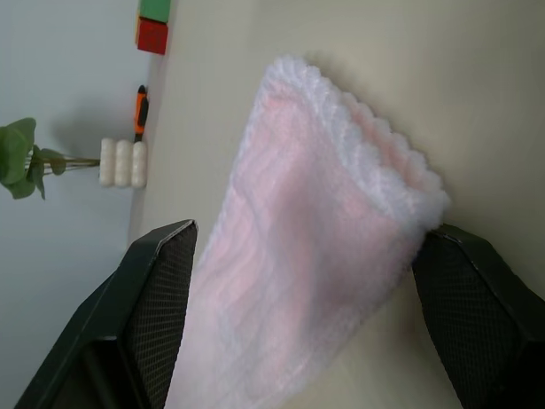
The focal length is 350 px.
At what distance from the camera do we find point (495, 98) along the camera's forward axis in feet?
0.250

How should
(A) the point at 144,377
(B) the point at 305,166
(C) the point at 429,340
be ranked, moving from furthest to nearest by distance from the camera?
(B) the point at 305,166 → (C) the point at 429,340 → (A) the point at 144,377

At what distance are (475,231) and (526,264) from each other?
0.45 inches

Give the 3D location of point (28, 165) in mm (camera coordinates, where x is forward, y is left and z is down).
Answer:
(565, 401, -64)

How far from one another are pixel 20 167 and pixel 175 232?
1.994ft

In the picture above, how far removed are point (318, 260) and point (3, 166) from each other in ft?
2.108

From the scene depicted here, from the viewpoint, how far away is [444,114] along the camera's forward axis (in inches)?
3.31

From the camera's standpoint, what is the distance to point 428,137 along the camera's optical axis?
8.6cm

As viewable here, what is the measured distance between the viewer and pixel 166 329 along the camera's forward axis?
0.240 feet

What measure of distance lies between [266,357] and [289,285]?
0.111 ft

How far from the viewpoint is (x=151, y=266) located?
2.64 inches

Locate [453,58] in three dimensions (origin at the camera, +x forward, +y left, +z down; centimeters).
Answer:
(8.4, -4.4, -3.5)

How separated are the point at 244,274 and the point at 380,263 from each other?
97 mm

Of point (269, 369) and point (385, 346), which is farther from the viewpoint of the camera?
point (269, 369)

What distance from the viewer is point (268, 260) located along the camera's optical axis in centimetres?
14.3

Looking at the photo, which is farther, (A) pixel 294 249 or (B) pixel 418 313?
(A) pixel 294 249

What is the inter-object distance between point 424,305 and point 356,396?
4.1 cm

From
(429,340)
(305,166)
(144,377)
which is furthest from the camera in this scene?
(305,166)

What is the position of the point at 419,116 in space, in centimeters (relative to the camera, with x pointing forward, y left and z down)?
(8.9, -3.7, -2.2)

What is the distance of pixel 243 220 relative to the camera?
0.174m

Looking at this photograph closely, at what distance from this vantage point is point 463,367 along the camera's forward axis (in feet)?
0.231

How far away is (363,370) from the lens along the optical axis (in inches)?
3.88

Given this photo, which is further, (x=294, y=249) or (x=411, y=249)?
(x=294, y=249)
